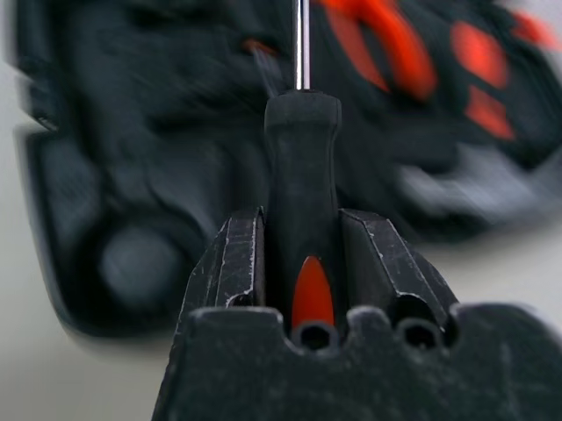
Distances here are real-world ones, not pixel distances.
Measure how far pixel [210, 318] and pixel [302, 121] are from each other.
6.4 centimeters or so.
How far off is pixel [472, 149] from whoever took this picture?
Somewhere near 19.5 centimeters.
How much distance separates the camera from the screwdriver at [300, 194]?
It's roughly 9.6 centimeters from the lens.
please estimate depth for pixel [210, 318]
Depth: 6.0 centimeters.
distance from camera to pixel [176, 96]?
Looks like 17.9 centimeters.
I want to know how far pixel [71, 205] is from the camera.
Roughly 15.0 centimeters.
